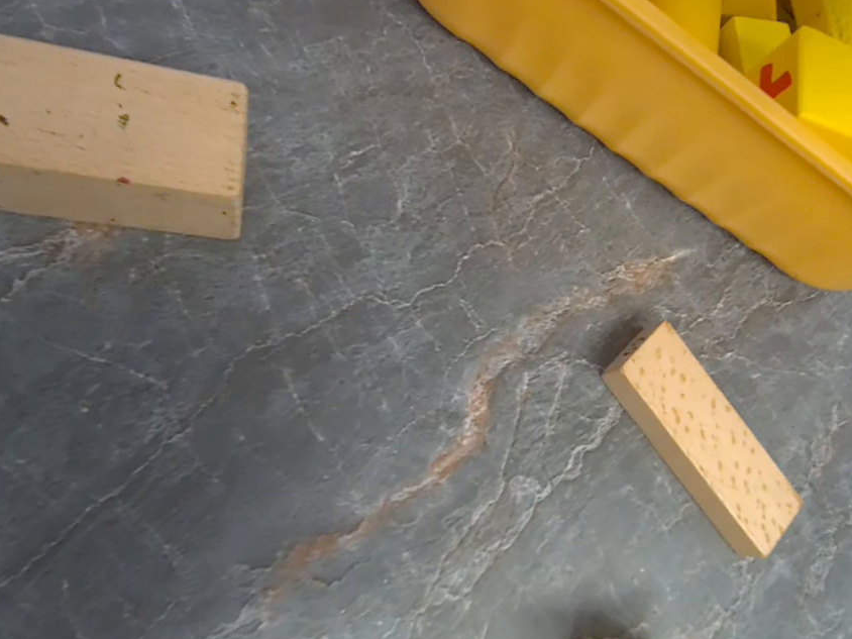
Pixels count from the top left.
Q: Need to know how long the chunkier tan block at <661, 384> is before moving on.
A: 76 millimeters.
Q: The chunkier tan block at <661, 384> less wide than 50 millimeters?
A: Yes.
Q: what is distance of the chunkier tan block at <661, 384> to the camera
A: 216 millimeters.
